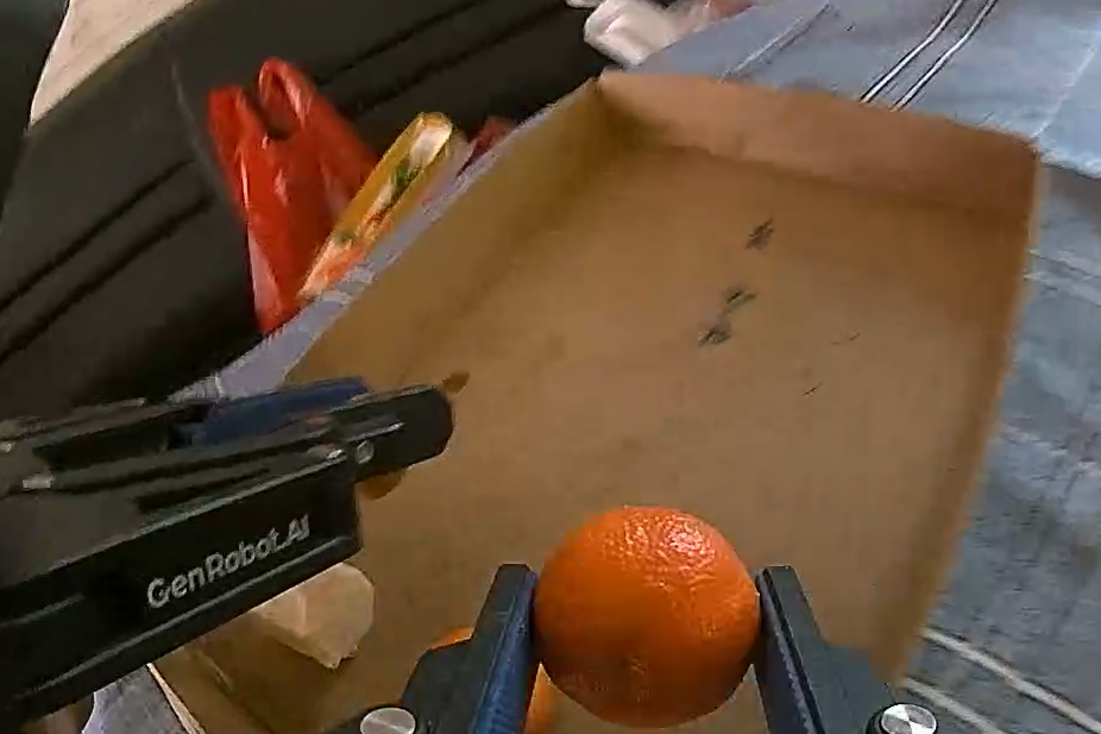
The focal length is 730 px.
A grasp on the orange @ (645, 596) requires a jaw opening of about 3 cm.
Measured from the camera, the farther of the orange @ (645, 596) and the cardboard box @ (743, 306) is the cardboard box.
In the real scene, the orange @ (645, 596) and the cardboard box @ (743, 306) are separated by 17 cm, point to point.
